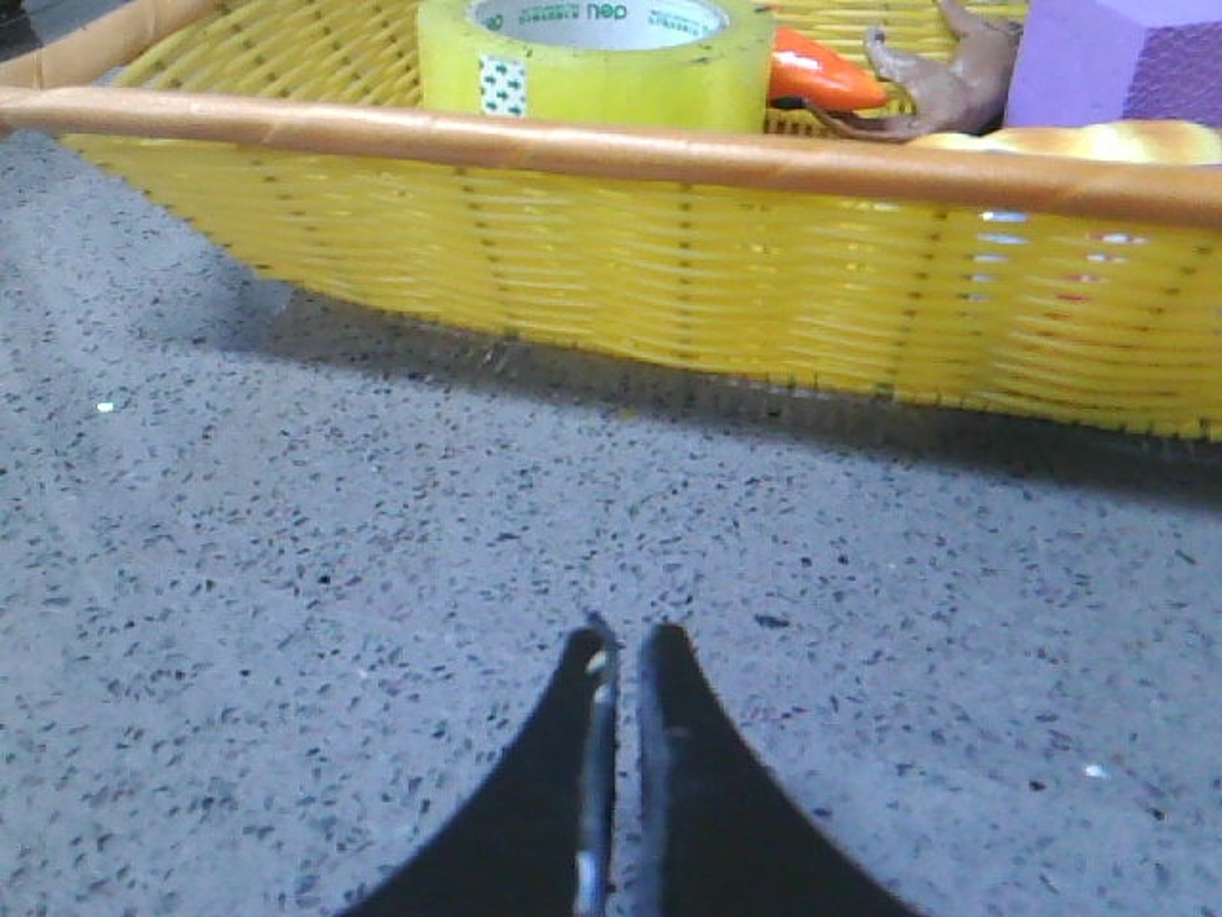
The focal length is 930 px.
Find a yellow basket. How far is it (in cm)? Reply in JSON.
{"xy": [1020, 285], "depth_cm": 17.4}
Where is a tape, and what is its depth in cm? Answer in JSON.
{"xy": [617, 62], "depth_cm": 25.2}
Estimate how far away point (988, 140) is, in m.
0.256
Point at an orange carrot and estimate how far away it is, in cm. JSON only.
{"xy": [808, 71], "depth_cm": 33.9}
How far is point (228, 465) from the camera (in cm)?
20.9
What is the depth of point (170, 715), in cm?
15.9
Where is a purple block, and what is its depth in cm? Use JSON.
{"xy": [1096, 58], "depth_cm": 28.6}
